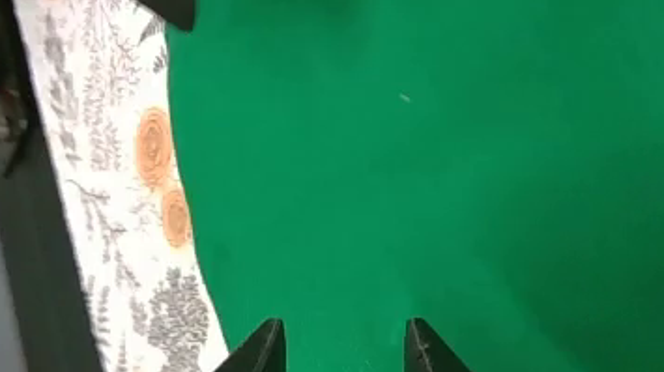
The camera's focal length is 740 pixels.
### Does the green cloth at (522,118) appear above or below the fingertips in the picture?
above

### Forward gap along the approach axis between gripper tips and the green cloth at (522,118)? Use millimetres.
57 millimetres

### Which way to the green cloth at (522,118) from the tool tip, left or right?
right

